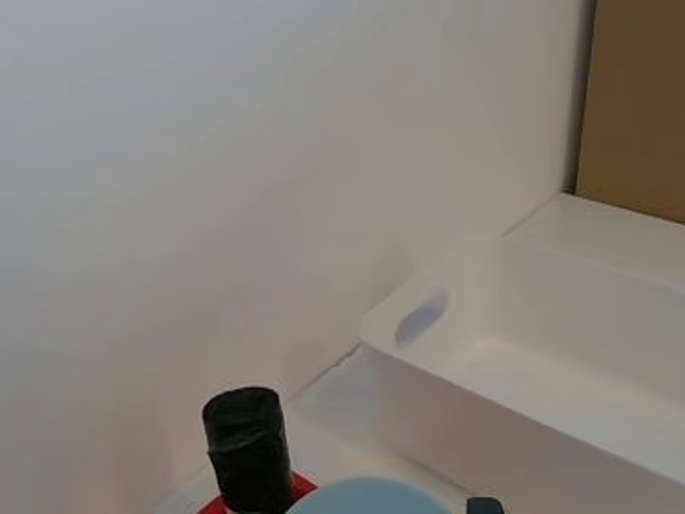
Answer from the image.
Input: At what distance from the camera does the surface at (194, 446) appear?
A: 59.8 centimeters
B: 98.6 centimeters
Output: A
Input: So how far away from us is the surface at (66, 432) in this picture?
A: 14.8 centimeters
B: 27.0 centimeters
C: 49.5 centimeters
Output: C
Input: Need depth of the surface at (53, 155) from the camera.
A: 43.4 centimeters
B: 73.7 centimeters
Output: A
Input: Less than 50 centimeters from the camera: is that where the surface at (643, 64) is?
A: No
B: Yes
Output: A
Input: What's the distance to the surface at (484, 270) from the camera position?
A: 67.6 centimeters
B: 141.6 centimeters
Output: A
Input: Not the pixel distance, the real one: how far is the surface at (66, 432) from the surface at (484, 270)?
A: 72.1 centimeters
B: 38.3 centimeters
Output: B
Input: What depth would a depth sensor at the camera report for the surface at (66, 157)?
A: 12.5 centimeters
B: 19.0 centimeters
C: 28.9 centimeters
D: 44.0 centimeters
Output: D
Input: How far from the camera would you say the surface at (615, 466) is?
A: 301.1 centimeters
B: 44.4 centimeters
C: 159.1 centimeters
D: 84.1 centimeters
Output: B
